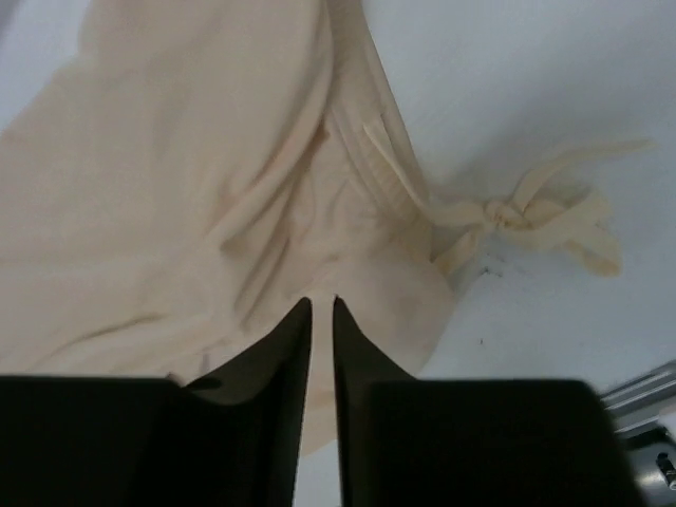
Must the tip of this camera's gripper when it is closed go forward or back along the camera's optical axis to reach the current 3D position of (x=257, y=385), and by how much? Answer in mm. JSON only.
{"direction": "back", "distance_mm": 75}

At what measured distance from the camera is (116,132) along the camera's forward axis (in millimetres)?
235

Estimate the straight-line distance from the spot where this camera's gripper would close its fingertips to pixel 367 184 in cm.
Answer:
10.3

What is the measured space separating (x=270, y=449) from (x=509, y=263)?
0.657 feet

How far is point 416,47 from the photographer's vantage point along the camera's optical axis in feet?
0.641

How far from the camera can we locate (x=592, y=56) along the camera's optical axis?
188 mm

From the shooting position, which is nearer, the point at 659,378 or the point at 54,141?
the point at 54,141

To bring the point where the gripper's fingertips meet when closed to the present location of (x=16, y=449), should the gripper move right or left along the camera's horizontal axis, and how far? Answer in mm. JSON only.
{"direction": "left", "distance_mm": 17}

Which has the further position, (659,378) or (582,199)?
(659,378)

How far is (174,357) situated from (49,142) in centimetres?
16.3

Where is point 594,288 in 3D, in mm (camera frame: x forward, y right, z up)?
(245, 153, -17)

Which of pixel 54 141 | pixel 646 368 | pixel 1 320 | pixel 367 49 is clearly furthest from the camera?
pixel 1 320

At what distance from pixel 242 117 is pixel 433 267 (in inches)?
5.33

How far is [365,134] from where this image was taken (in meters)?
0.218

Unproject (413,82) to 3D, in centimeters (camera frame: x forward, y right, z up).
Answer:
(20.3, 3.7, 8.7)

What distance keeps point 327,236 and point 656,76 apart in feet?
0.587

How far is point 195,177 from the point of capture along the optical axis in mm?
240

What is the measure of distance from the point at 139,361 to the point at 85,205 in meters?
0.122

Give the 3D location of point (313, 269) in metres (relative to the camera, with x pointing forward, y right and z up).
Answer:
(0.261, -0.016, -0.006)

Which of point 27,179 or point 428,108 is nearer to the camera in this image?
point 428,108

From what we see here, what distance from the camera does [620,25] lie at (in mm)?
181

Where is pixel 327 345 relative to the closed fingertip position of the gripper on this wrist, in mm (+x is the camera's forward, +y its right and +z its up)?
(135, -1, -43)

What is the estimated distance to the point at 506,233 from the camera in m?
0.235

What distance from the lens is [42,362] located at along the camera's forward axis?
1.087 ft

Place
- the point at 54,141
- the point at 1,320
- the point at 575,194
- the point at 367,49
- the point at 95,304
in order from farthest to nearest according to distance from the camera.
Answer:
the point at 1,320 > the point at 95,304 > the point at 54,141 > the point at 575,194 > the point at 367,49

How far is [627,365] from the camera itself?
26.9 centimetres

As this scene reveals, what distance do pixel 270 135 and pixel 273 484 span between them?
0.180 metres
